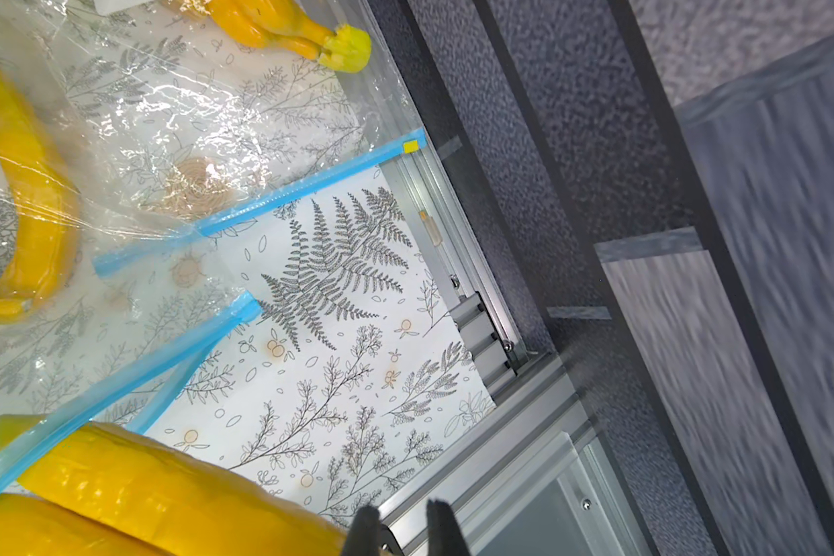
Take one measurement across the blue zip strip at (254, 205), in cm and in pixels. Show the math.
True span ≈ 26.6 cm
Edges: (94, 269), (424, 138)
Span in pixels = √((424 - 94)² + (269 - 138)²) = 355 px
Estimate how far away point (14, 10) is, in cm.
29.3
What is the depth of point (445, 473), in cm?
38.7
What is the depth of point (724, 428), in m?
0.31
